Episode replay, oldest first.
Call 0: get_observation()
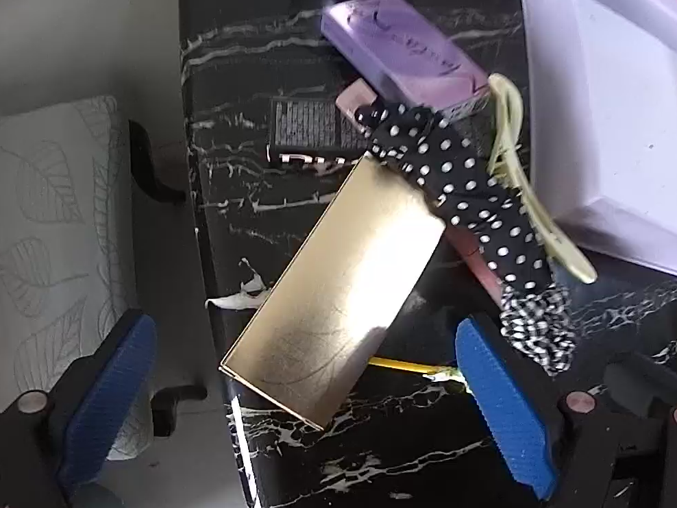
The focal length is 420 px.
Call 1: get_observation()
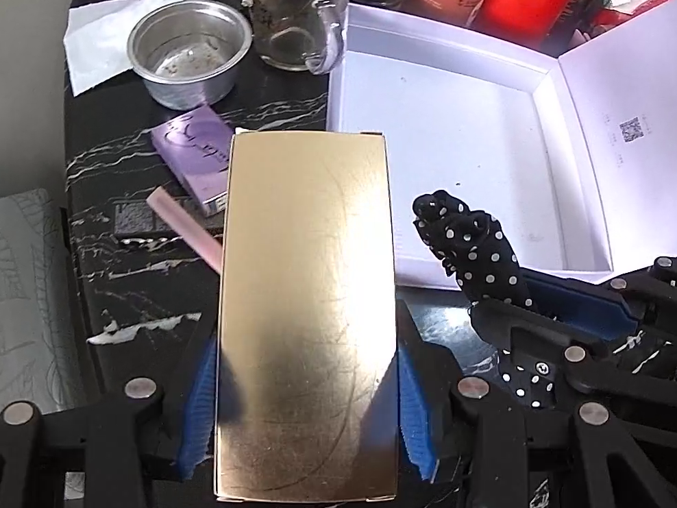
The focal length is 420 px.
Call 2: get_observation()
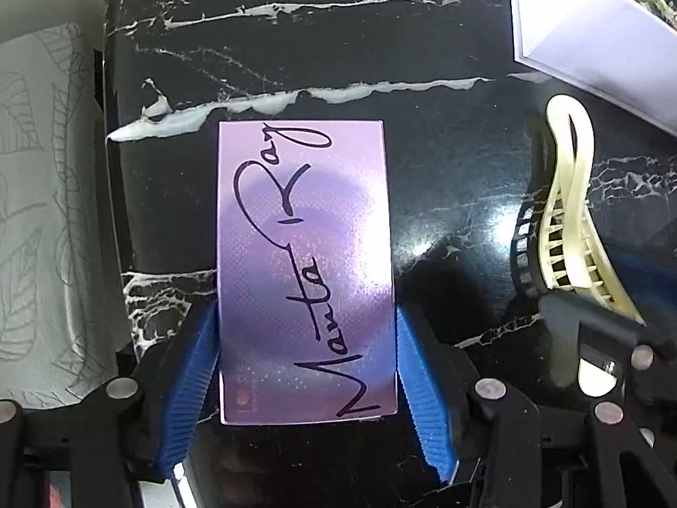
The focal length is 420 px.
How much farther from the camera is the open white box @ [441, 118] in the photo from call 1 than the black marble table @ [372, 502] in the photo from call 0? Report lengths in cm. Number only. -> 20.0
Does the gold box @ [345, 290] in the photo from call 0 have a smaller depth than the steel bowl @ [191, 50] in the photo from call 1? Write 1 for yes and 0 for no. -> 1
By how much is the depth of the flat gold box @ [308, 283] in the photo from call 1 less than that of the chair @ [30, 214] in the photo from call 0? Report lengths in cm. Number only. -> 36.0
